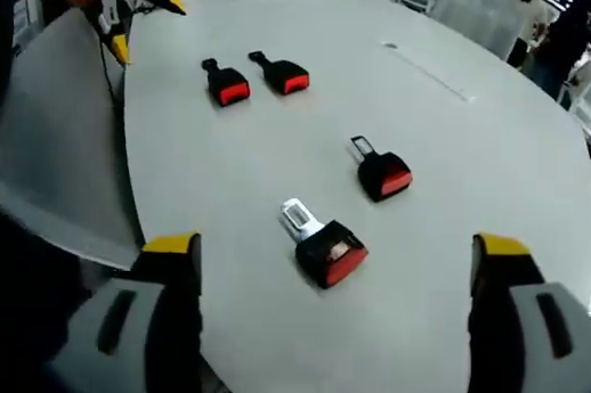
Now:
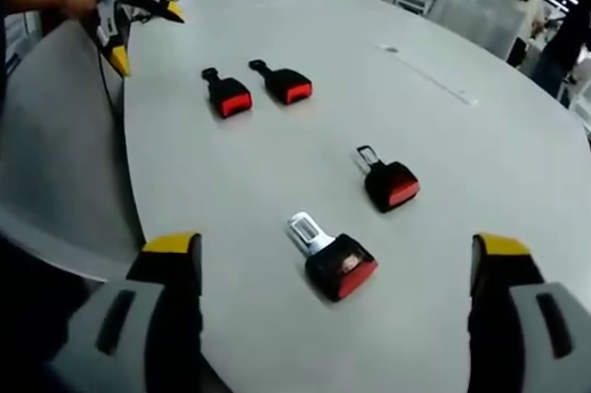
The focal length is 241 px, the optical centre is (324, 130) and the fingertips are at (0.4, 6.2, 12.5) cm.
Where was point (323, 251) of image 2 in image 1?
[312, 237]
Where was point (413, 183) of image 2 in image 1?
[406, 174]
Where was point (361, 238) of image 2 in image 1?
[351, 226]
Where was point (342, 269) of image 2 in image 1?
[331, 255]
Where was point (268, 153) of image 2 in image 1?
[264, 141]
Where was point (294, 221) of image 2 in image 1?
[286, 207]
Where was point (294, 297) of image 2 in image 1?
[286, 285]
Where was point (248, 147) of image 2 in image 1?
[245, 136]
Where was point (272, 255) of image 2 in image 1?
[264, 242]
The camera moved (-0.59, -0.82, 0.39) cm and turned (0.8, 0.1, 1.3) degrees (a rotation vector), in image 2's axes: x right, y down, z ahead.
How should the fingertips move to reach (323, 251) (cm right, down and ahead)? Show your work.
Same point in image 1: (312, 237)
Lens distortion: too large to triangulate
Depth ≈ 18.4 cm
Right of the camera ≈ -0.1 cm
Down from the camera ≈ 10.2 cm
From the fingertips = (right, down, depth) - fingertips = (-0.1, 10.2, 18.4) - (0.4, 6.2, 12.5) = (-0.5, 4.0, 5.9) cm
Would closing now pinch that exact spot? no
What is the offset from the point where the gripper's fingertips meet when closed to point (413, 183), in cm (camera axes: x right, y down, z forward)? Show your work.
Same point in image 1: (406, 174)
Lens distortion: small
Corrected for the turn = (406, 174) rotated by (-0.8, -0.1, -1.3) degrees = (407, 176)
Parallax in y = 176 - 183 = -7 px, too small to triangulate
Depth ≈ 24.4 cm
Right of the camera ≈ 9.6 cm
Down from the camera ≈ 5.8 cm
From the fingertips = (right, down, depth) - fingertips = (9.6, 5.8, 24.4) - (0.4, 6.2, 12.5) = (9.2, -0.4, 11.9) cm
Would closing now pinch that exact spot? no
